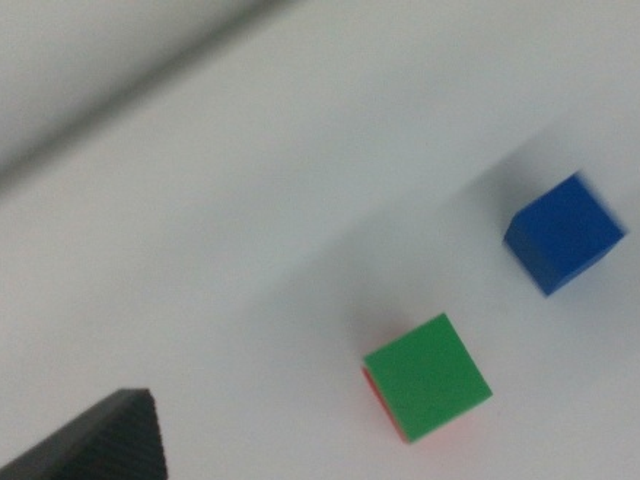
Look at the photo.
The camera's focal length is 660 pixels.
Measured sideways from the fingers, the position of the blue cube @ [564, 235] is 4.2in right.
The gripper's remaining advance to be level with the green cube @ [427, 378] is 7.7in.
The remaining forward travel before the fingers are even with the blue cube @ [564, 235] is 11.4in.
Relative to the jaws, the side-to-side position of the green cube @ [427, 378] is 0.6in right.
